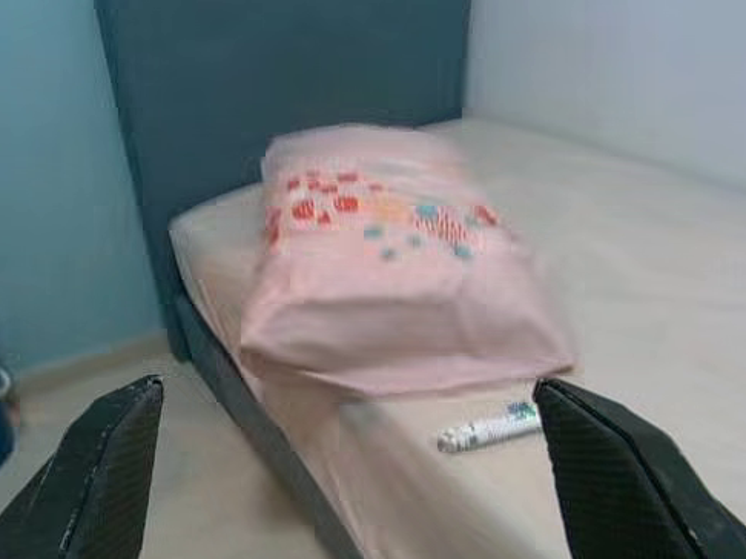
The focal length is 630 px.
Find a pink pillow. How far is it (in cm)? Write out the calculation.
Position in the image: (393, 289)
Endpoints: (266, 250), (538, 277)
Size in pixels = sqrt((538 - 266)**2 + (277 - 250)**2) = 273 px
Physical size ~ 32.9 cm
Depth = focal length * physical size / size in pixels = 630 * 32.9 / 273 = 75.9 cm
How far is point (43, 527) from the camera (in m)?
0.07
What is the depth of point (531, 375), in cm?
71.4
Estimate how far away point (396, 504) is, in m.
0.70
